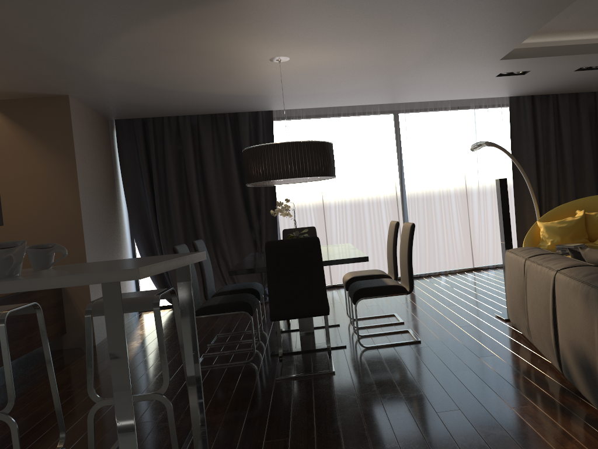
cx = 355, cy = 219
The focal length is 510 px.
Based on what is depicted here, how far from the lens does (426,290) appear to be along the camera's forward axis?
6526 mm

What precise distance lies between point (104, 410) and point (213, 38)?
2.70 m

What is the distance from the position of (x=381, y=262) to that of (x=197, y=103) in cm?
335

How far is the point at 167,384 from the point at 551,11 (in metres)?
3.73

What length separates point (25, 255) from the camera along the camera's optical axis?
16.6 ft

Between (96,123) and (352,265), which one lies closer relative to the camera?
(96,123)

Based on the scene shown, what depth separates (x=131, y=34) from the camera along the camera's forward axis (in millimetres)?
3643

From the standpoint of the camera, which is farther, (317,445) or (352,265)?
(352,265)

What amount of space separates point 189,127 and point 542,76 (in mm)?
4516

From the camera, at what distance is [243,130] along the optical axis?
272 inches

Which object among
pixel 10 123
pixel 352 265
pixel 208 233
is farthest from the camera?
pixel 352 265

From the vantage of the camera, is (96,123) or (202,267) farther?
(96,123)

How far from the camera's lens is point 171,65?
4443 millimetres

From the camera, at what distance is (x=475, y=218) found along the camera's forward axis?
7.81 meters

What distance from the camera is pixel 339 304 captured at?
6.12 metres

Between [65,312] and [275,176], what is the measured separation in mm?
2726

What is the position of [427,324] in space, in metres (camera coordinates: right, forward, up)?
(0.66, 4.72, -0.97)

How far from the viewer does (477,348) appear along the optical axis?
3.85 metres

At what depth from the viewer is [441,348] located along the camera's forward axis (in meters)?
3.93

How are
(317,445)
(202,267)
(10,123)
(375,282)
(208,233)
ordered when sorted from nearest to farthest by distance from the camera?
(317,445) → (375,282) → (202,267) → (10,123) → (208,233)

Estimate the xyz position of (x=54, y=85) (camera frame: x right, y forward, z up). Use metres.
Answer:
(-2.76, 4.71, 1.23)

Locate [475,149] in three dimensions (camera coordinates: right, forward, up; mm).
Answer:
(1400, 6013, 812)

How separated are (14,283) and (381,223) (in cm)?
600
